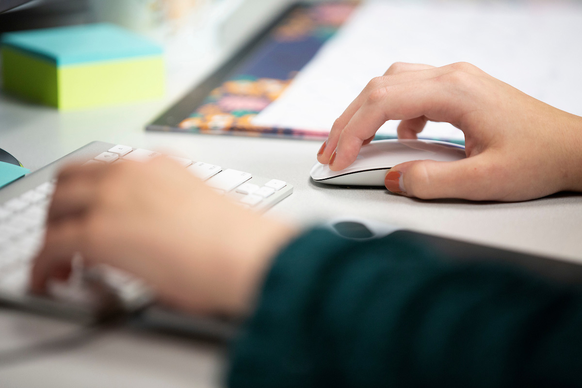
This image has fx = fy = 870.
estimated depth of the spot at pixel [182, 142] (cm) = 57.8
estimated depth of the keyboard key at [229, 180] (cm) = 48.1
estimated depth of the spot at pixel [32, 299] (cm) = 38.3
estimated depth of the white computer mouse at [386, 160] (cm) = 49.9
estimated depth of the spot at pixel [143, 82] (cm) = 66.4
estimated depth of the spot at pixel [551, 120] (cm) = 49.1
